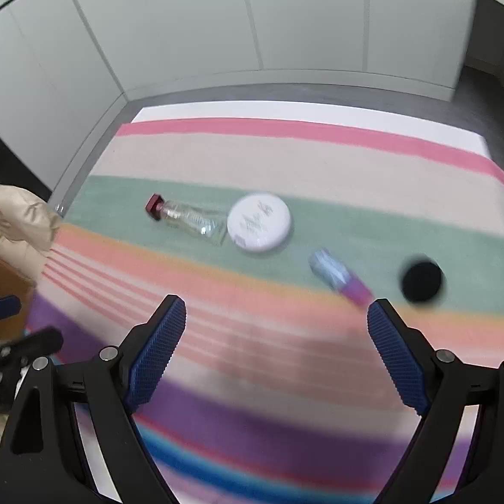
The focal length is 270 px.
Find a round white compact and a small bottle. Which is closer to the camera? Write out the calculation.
Round white compact: pixel (260, 220), depth ≈ 24.6 cm
Small bottle: pixel (329, 268), depth ≈ 21.6 cm
Compare the depths: 21.6 < 24.6
Closer: small bottle
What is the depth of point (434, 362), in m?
0.066
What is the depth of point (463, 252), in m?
0.214
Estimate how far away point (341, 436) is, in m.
0.159
